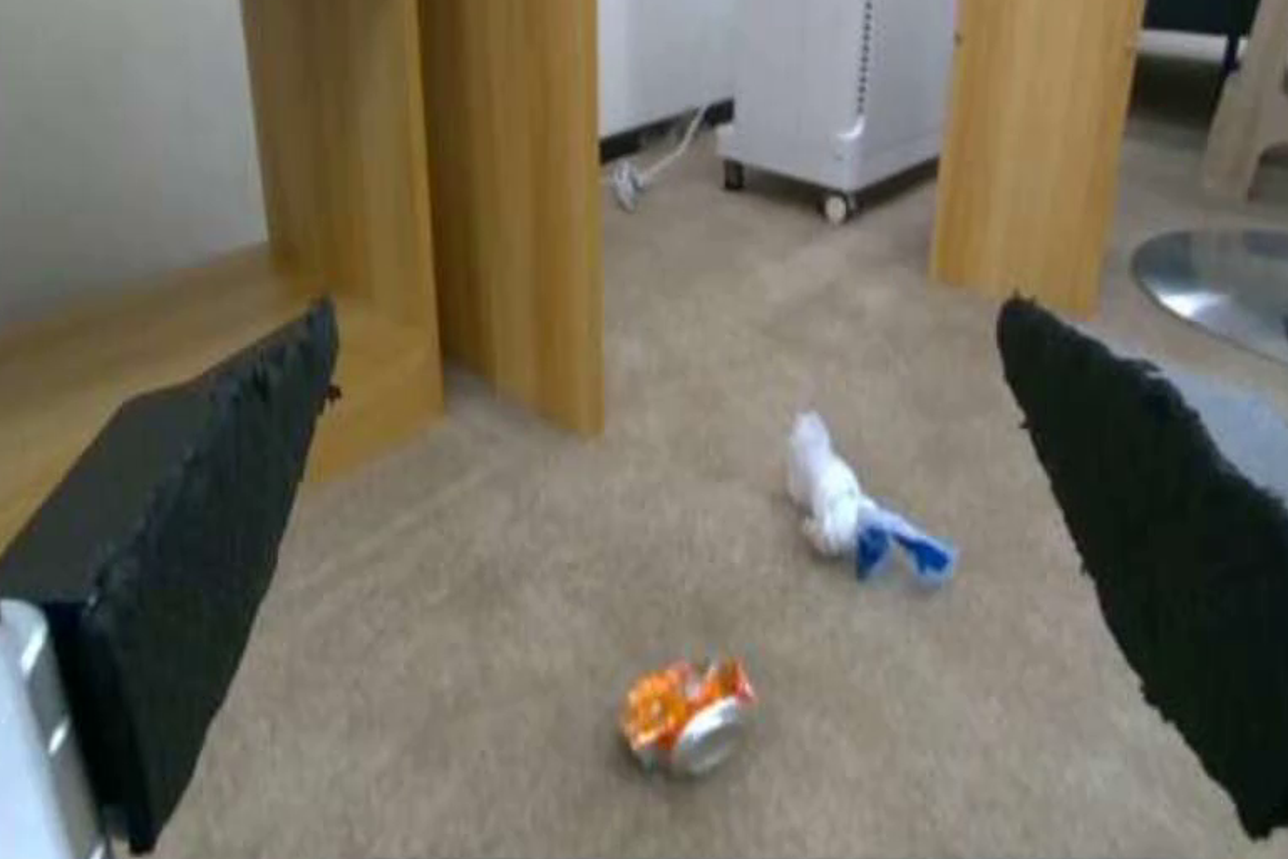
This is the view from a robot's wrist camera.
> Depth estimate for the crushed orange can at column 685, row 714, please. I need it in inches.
Around 21.8 inches.
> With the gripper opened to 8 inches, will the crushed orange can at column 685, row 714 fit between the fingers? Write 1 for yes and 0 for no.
1
